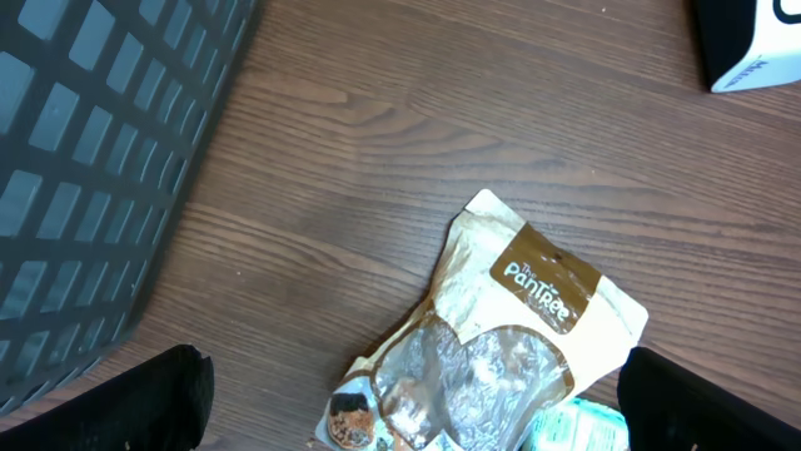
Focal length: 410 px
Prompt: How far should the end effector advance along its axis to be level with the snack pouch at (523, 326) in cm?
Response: 15.5 centimetres.

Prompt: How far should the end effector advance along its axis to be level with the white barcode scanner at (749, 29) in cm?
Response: 25.8 centimetres.

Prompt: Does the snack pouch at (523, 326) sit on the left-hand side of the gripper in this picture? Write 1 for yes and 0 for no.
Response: 0

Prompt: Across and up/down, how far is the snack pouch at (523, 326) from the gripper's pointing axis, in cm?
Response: 8.6 centimetres right, 11.7 centimetres down.

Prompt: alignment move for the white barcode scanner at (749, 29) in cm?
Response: 25.4 centimetres right, 7.2 centimetres up.

